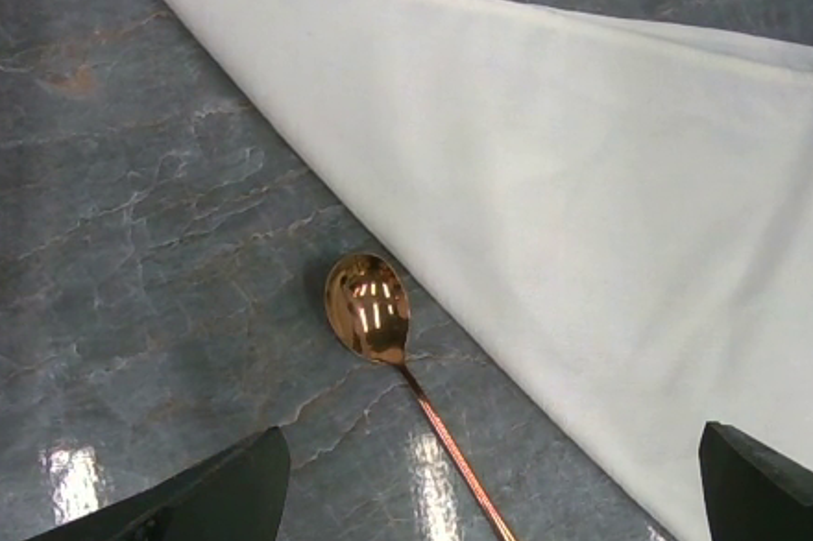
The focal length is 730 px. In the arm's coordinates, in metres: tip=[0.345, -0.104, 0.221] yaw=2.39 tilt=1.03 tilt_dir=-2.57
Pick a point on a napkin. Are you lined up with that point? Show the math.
Napkin: pixel (630, 202)
Going straight down, the gripper lands at: (329, 436)
Error right in the image ≈ 0.167 m
Error up in the image ≈ 0.133 m
Image right, in the arm's axes = (cos(yaw), sin(yaw)) = (cos(2.39), sin(2.39)) = (-0.731, 0.683)
Image up, in the arm's axes = (-sin(yaw), cos(yaw)) = (-0.683, -0.731)
Move = error right × image right + error up × image up = 0.167 × (-0.731, 0.683) + 0.133 × (-0.683, -0.731) = (-0.213, 0.017) m
New position = tip + move = (0.345, -0.104) + (-0.213, 0.017) = (0.132, -0.087) m
Length of the move = √((-0.213)² + 0.017²) = 0.214 m
Lined up (within 0.02 m)? 0.214 ≥ 0.02, so no
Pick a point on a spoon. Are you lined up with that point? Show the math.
Spoon: pixel (368, 312)
Going straight down, the gripper lands at: (329, 436)
Error right in the image ≈ 0.012 m
Error up in the image ≈ 0.055 m
Image right, in the arm's axes = (cos(yaw), sin(yaw)) = (cos(2.39), sin(2.39)) = (-0.731, 0.683)
Image up, in the arm's axes = (-sin(yaw), cos(yaw)) = (-0.683, -0.731)
Move = error right × image right + error up × image up = 0.012 × (-0.731, 0.683) + 0.055 × (-0.683, -0.731) = (-0.046, -0.032) m
New position = tip + move = (0.345, -0.104) + (-0.046, -0.032) = (0.299, -0.136) m
Length of the move = √((-0.046)² + (-0.032)²) = 0.056 m
Lined up (within 0.02 m)? 0.056 ≥ 0.02, so no
